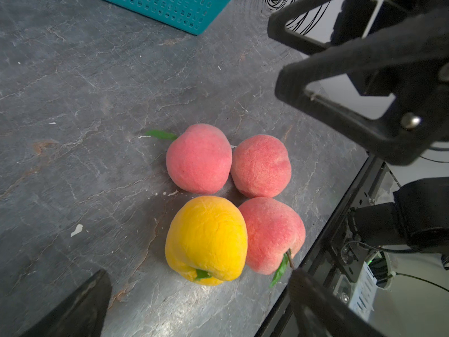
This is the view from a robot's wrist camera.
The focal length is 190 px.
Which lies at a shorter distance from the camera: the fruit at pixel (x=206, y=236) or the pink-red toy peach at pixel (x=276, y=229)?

the fruit

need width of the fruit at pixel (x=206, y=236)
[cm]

7.0cm

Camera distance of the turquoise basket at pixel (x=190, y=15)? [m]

0.306m

